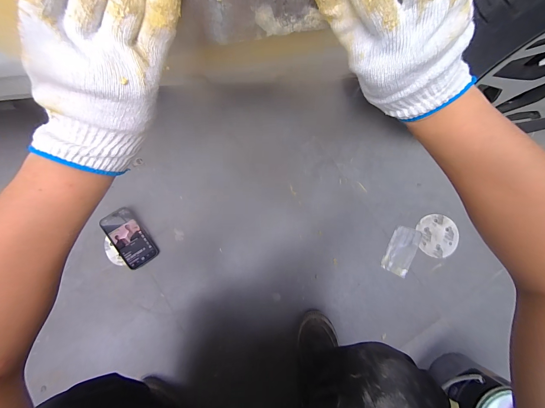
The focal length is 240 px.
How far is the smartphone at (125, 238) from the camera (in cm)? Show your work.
Edges: (110, 213), (145, 264)
Physical size across the view: about 17.3 cm
Size in the image = sqrt((145 - 110)^2 + (264 - 213)^2) = 62 px
Depth = focal length * physical size / size in the image = 240 * 17.3 / 62 = 67.0 cm
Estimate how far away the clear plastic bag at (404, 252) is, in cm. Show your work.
Edges: (411, 227), (391, 272)
Physical size across the view: about 13.9 cm
Size in the image = sqrt((411 - 391)^2 + (272 - 227)^2) = 49 px
Depth = focal length * physical size / size in the image = 240 * 13.9 / 49 = 68.1 cm
